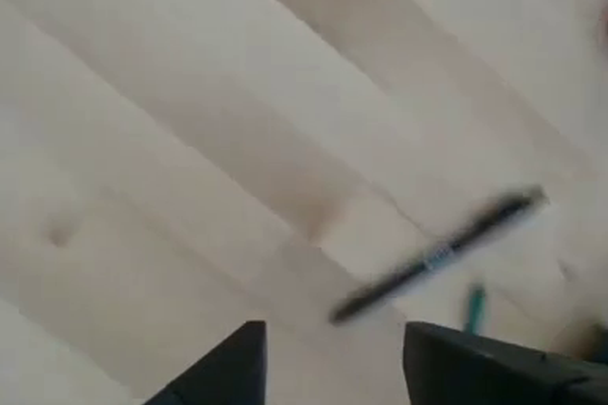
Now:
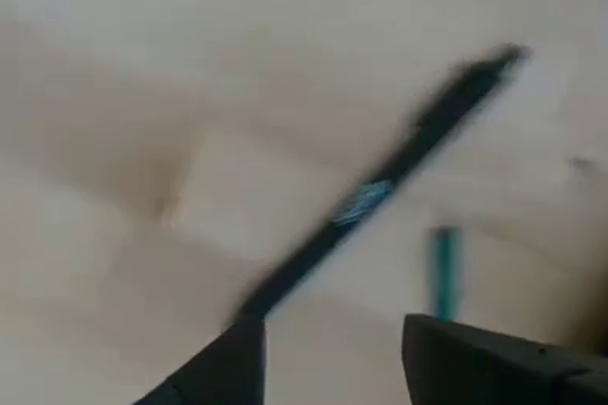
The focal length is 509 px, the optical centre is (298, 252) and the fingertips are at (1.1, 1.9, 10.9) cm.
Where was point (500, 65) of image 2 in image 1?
[527, 202]
